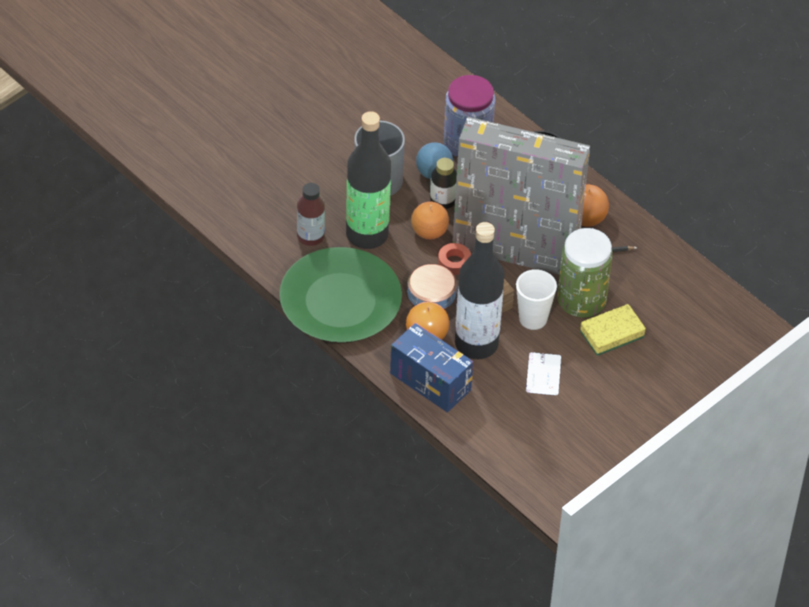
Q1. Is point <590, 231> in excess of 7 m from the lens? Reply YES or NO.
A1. NO

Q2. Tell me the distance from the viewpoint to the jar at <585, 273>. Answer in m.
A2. 5.18 m

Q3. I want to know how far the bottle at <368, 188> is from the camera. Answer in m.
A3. 5.23 m

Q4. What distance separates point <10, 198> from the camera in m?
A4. 6.50 m

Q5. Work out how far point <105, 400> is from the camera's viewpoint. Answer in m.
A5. 6.17 m

